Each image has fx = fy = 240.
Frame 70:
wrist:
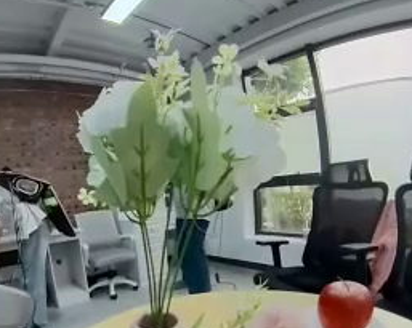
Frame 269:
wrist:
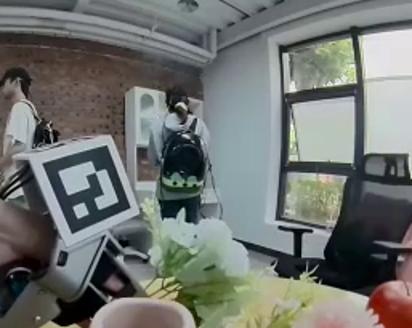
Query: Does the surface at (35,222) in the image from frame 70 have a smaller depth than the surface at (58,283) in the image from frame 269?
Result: nope
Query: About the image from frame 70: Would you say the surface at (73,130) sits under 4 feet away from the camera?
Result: nope
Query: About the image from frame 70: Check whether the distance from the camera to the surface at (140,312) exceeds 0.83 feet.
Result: yep
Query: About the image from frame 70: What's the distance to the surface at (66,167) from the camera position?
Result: ~8.2 feet
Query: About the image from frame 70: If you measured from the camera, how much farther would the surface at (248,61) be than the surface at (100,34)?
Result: ~2.0 feet
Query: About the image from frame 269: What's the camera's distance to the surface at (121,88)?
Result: ~9.4 feet
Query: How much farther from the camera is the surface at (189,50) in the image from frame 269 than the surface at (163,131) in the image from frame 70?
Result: 9.8 feet
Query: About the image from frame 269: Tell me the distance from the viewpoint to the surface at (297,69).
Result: ~10.3 feet
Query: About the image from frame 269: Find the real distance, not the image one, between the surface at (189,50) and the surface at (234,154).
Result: ~4.6 feet
